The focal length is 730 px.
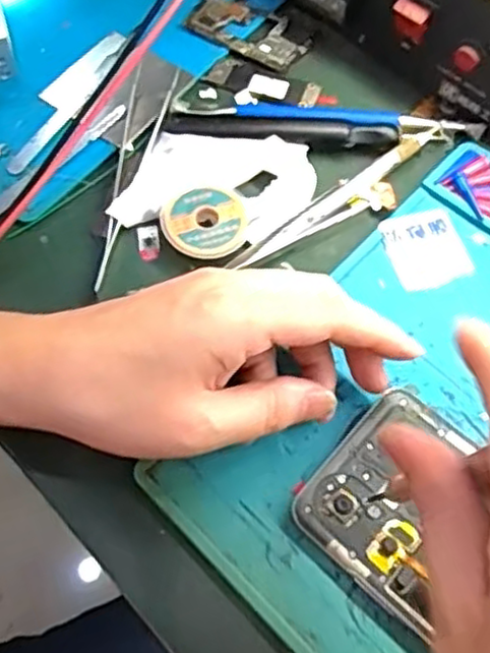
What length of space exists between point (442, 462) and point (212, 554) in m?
0.120

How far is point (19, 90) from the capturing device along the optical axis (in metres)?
0.412

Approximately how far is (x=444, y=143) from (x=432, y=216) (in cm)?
4.6

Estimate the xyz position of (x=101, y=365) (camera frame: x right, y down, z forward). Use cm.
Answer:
(-5.3, 1.4, 26.8)

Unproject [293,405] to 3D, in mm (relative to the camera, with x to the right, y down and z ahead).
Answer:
(19, 30, 300)

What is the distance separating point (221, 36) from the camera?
16.90 inches

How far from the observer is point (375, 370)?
12.55 inches

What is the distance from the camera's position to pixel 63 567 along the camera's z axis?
0.986 m

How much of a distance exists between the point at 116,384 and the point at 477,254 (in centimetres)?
20.1

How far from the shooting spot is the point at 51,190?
38.6 centimetres

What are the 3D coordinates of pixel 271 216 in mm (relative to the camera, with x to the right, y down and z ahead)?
(13, -57, 370)

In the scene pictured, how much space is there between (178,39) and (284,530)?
0.288m

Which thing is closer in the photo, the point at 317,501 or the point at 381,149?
the point at 317,501

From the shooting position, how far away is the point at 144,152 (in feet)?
1.294

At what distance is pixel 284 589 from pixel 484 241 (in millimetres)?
192

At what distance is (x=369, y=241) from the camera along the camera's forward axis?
37.3cm

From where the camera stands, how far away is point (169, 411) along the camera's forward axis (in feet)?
0.894

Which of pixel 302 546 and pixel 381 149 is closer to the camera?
pixel 302 546

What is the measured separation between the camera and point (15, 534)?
1017 mm

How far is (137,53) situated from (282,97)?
0.354ft
